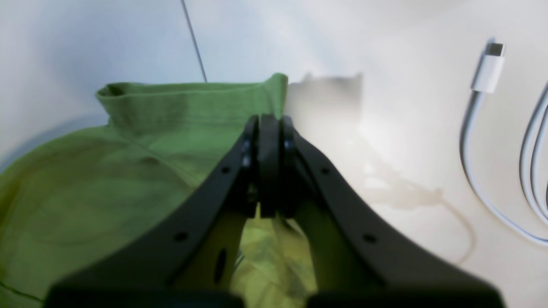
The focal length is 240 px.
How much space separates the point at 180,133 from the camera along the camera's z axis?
0.143m

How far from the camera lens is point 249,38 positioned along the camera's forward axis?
140mm

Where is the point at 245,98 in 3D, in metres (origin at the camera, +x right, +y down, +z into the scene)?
(-0.017, -0.033, 0.140)

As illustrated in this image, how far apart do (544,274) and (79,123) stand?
378 millimetres

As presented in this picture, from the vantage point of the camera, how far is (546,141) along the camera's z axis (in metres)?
0.144

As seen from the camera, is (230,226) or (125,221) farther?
(125,221)

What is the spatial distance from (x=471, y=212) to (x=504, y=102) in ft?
0.259

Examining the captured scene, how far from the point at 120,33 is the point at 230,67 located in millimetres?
73

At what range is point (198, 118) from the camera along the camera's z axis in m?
0.139

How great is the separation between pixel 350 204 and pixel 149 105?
0.126 m

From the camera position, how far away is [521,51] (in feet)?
0.420

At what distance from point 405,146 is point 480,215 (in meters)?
0.082

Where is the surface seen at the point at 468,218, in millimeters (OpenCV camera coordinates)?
(142, 47, 171)

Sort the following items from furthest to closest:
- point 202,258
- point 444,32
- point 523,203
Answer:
1. point 523,203
2. point 444,32
3. point 202,258

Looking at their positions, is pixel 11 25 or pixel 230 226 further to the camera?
pixel 11 25

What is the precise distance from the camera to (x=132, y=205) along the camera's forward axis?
6.52 inches

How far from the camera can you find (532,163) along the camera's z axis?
15.0 cm

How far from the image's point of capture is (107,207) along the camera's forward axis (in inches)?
6.60

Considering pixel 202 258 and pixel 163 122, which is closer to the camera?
pixel 202 258

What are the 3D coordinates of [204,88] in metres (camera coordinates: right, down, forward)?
(-0.042, -0.040, 0.143)

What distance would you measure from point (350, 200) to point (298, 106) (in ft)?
0.310

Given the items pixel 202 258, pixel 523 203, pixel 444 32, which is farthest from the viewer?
pixel 523 203

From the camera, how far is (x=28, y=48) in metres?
0.157
